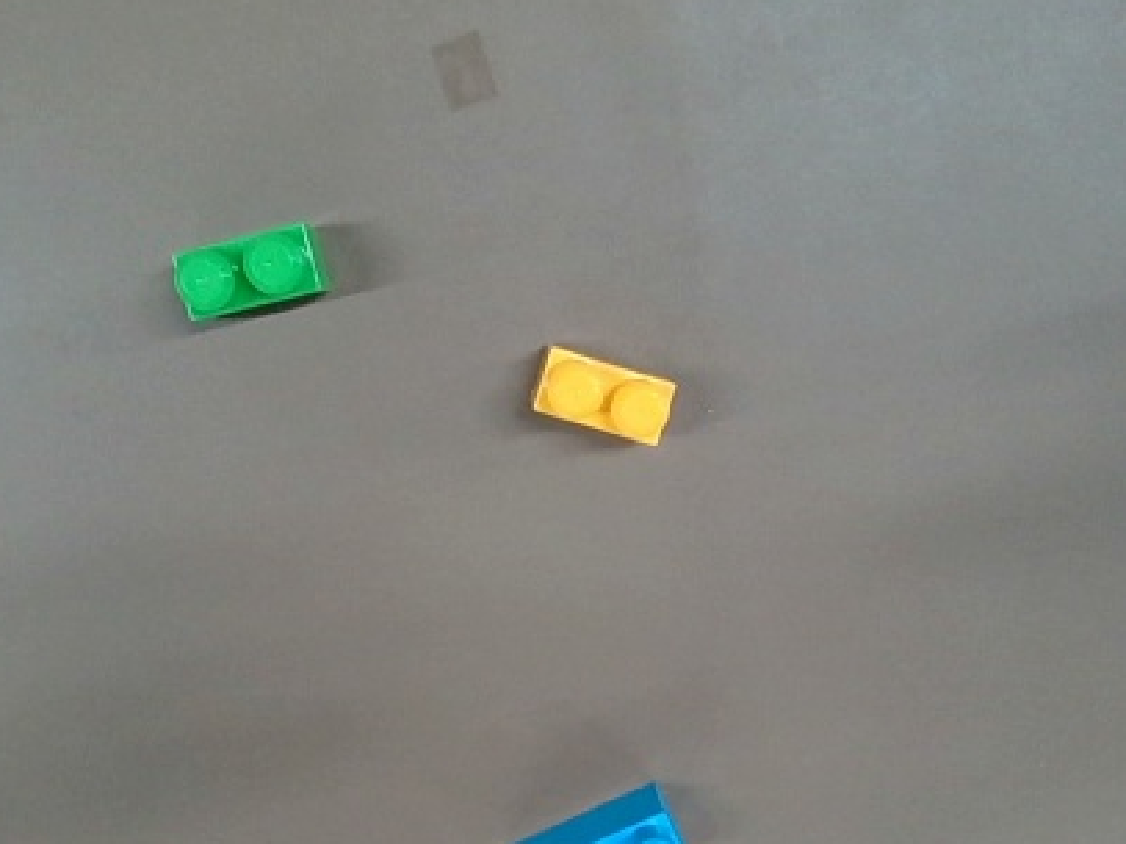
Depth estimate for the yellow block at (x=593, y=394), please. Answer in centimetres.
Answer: About 49.5 centimetres.
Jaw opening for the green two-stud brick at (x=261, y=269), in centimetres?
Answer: About 3.0 centimetres across.
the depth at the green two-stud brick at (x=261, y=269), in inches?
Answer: 18.5 inches or so.
